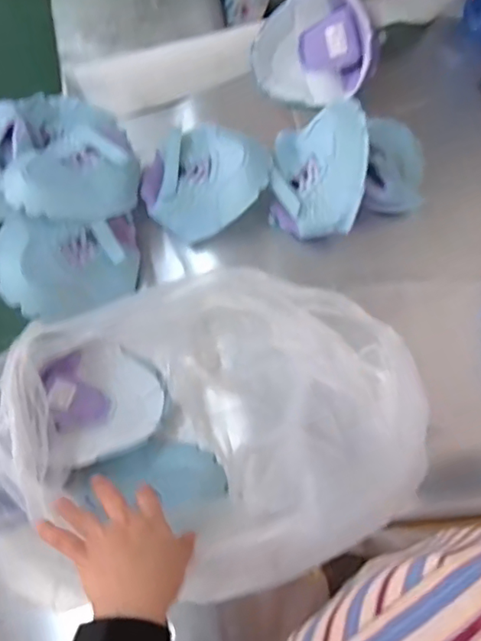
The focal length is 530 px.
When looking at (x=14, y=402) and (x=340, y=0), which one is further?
(x=340, y=0)

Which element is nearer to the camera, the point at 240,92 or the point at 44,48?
the point at 240,92

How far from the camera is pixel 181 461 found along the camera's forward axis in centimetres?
61.2

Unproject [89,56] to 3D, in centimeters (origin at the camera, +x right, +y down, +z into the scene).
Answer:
(-21.6, -37.9, 76.4)

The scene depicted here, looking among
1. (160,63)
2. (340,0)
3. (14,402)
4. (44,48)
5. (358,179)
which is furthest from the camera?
(44,48)

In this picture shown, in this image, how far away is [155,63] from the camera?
0.758 m

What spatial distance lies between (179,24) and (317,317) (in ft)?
1.705

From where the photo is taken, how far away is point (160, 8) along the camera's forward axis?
0.795 meters

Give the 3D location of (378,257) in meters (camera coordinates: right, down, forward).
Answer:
(0.175, -0.081, 0.667)

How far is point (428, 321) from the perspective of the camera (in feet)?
2.010

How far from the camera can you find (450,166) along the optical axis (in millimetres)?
708

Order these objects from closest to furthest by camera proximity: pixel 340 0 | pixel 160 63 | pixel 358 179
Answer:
pixel 358 179 → pixel 340 0 → pixel 160 63

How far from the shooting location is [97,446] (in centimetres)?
57.7

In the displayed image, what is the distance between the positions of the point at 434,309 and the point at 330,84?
1.104ft

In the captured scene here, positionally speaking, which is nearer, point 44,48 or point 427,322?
point 427,322

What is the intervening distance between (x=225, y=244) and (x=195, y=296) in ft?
0.324

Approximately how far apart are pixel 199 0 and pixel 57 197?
42.5cm

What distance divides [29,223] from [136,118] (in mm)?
234

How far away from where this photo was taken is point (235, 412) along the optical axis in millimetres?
617

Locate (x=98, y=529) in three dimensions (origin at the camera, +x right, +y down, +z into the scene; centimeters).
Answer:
(-11.9, 17.6, 46.0)

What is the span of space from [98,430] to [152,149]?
35.4 cm

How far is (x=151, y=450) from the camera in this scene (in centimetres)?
60.6

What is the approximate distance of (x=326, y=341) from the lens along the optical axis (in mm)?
586
